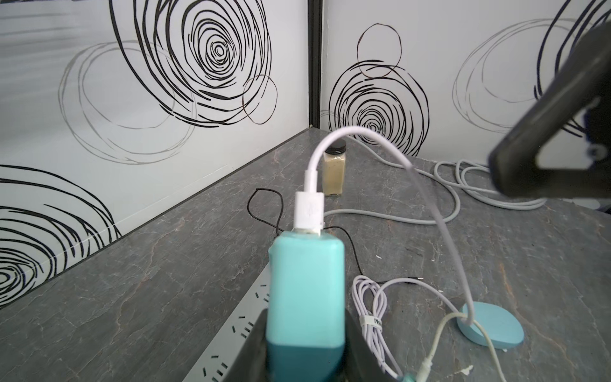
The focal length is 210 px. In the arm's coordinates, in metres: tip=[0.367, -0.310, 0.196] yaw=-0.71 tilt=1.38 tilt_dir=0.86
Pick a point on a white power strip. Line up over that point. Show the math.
White power strip: pixel (213, 365)
Spot straight below the gripper: (304, 314)
Gap right in the picture ≈ -0.095 m
Gap up in the picture ≈ 0.028 m, ignoring height (the point only appears below the landing spot because of the viewpoint)
Picture right, in the arm's axes = (cos(yaw), sin(yaw)) = (cos(-0.71), sin(-0.71)) = (0.758, -0.652)
Picture up, in the arm's axes = (-sin(yaw), cos(yaw)) = (0.652, 0.758)
Move = gap right · picture right + gap up · picture up = -0.095 · (0.758, -0.652) + 0.028 · (0.652, 0.758) = (-0.054, 0.083) m
Target = tip + move = (0.367, -0.310) + (-0.054, 0.083) = (0.313, -0.227) m
Distance to move = √((-0.054)² + 0.083²) = 0.099 m
Lined up before moving (within 0.02 m)? 0.099 ≥ 0.02, so no
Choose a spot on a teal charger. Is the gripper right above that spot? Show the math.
Teal charger: pixel (306, 325)
Spot straight below the gripper: (304, 314)
Gap right in the picture ≈ 0.001 m
Gap up in the picture ≈ -0.014 m
Picture right, in the arm's axes = (cos(yaw), sin(yaw)) = (cos(-0.71), sin(-0.71)) = (0.758, -0.652)
Picture up, in the arm's axes = (-sin(yaw), cos(yaw)) = (0.652, 0.758)
Move = gap right · picture right + gap up · picture up = 0.001 · (0.758, -0.652) + (-0.014) · (0.652, 0.758) = (-0.008, -0.011) m
Target = tip + move = (0.367, -0.310) + (-0.008, -0.011) = (0.359, -0.321) m
Distance to move = √((-0.008)² + (-0.011)²) = 0.014 m
Lined up (within 0.02 m)? 0.014 < 0.02, so yes
